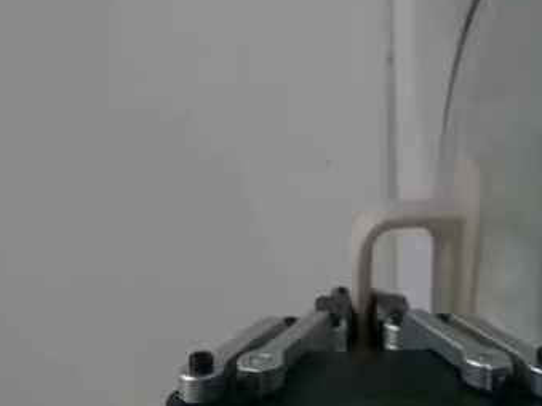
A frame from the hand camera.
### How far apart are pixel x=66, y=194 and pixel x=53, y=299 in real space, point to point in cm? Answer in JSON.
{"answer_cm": 11.2}

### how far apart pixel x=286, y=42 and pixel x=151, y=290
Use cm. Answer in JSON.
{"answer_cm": 29.6}

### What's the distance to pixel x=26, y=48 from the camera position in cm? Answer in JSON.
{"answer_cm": 55.0}

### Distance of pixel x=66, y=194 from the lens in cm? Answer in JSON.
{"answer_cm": 56.8}

